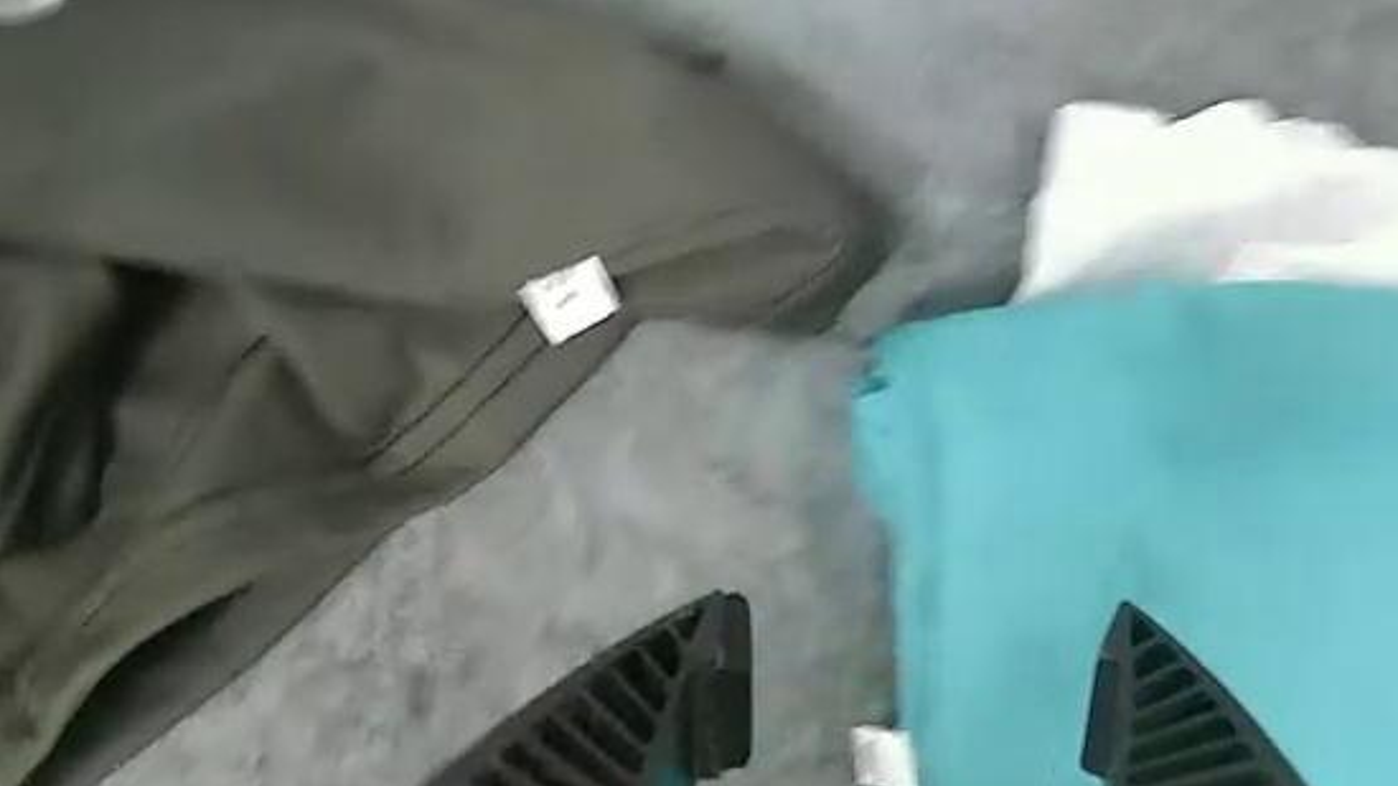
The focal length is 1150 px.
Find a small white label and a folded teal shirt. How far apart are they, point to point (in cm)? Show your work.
Small white label: at (570, 301), depth ≈ 24.1 cm
Folded teal shirt: at (1269, 593), depth ≈ 24.0 cm
Gap in the image plane ≈ 15.7 cm
Depth gap = 24.1 - 24.0 = 0.1 cm
Distance = √(gap in the image plane² + depth gap²) = √(15.7² + 0.1²) = 15.7 cm
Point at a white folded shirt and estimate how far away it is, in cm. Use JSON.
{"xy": [1218, 186], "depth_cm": 25.0}
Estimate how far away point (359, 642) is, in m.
0.257
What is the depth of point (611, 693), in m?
0.113
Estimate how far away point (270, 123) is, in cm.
23.3
